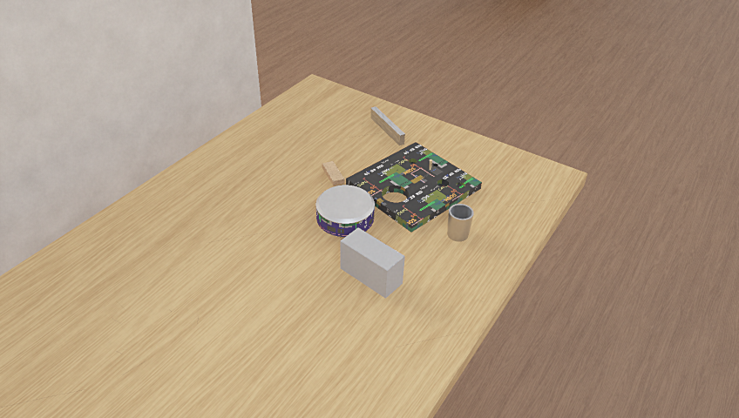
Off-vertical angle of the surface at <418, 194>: 90°
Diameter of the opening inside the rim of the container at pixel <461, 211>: 3.0 cm
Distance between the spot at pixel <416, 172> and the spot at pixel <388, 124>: 13.6 cm
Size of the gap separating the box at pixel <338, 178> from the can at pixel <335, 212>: 3.9 cm
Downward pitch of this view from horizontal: 41°
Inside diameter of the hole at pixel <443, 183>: 1.9 cm
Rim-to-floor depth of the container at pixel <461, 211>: 4.1 cm
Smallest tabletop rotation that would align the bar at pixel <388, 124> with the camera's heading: 31°
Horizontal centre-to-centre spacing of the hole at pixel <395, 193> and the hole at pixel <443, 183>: 8.1 cm
